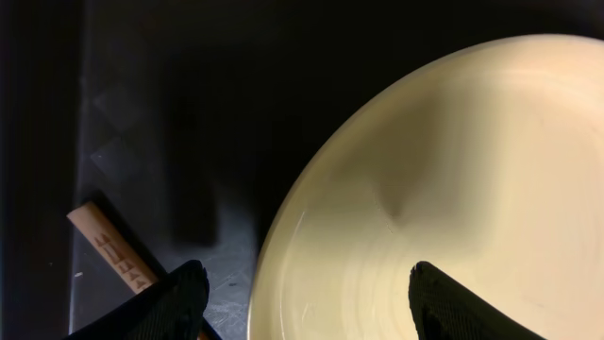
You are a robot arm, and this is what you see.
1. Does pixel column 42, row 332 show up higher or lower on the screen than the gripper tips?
lower
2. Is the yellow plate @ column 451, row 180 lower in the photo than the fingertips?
no
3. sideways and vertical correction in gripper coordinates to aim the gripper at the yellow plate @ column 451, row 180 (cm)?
5.4 cm to the right / 2.0 cm up
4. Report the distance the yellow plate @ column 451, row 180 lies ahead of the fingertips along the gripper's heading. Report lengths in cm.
approx. 2.7 cm
